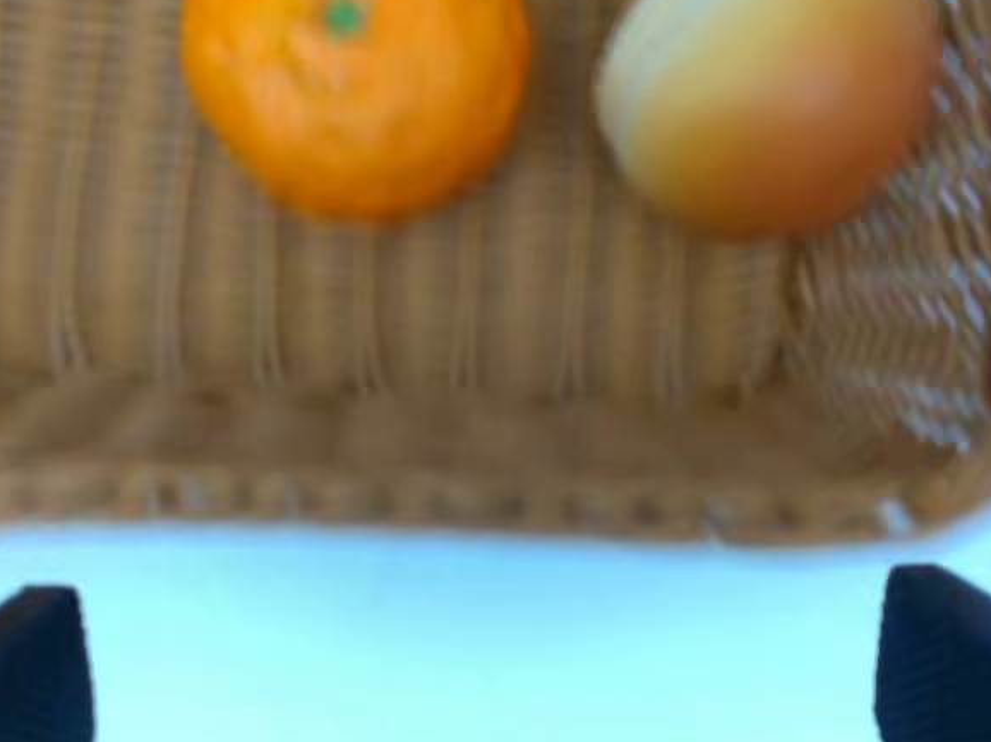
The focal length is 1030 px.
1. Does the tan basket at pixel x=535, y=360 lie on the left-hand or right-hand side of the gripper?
right
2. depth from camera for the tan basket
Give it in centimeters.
27.1
